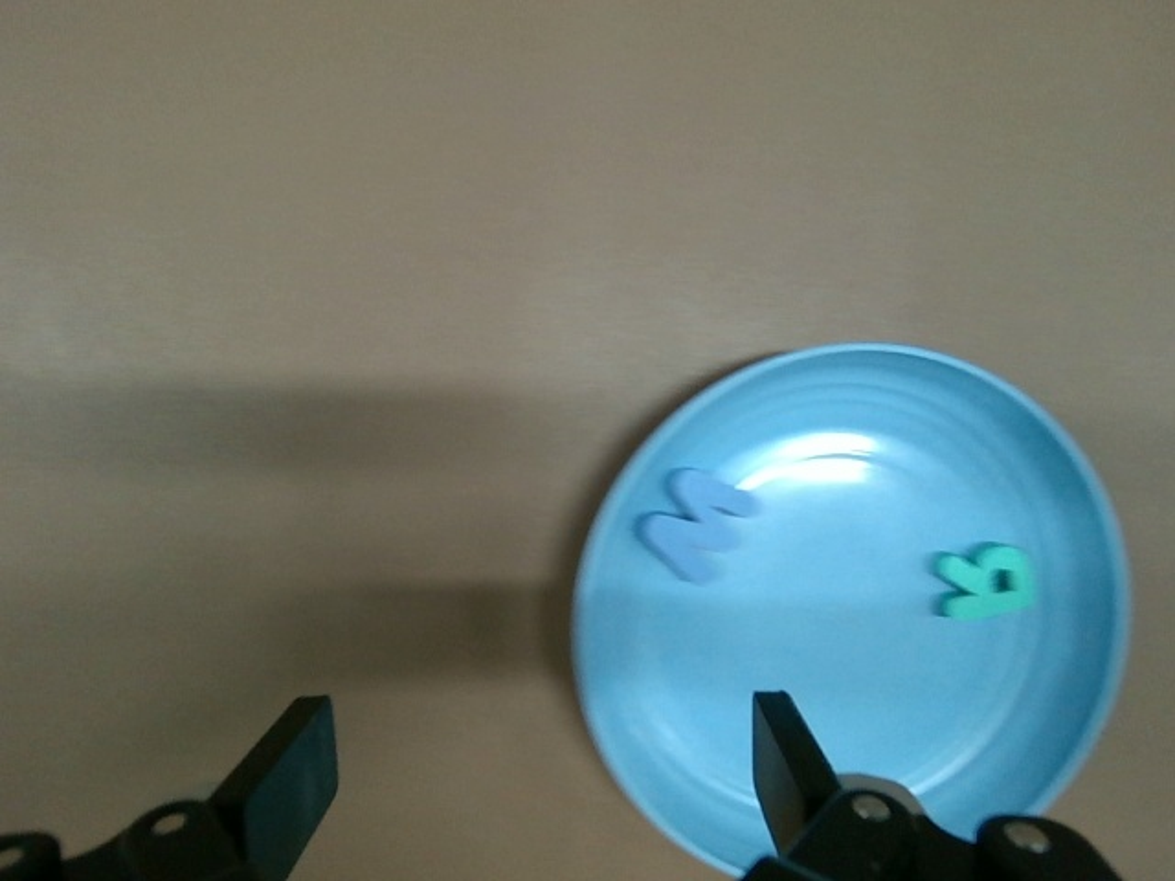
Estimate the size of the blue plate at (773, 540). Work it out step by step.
True size ≈ 19.6 cm
Edge pixels: (575, 642), (1124, 556)
Apparent size = sqrt((1124 - 575)^2 + (642 - 556)^2) = 556 px
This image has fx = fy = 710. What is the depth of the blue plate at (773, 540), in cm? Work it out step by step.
Distance from the camera = focal length * true size / apparent size = 710 * 19.6 / 556 = 25.0 cm
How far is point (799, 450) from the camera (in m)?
0.261
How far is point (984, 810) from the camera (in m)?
0.260
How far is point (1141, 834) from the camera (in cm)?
28.7
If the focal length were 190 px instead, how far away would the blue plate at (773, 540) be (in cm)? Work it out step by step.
Distance from the camera = focal length * true size / apparent size = 190 * 19.6 / 556 = 6.7 cm
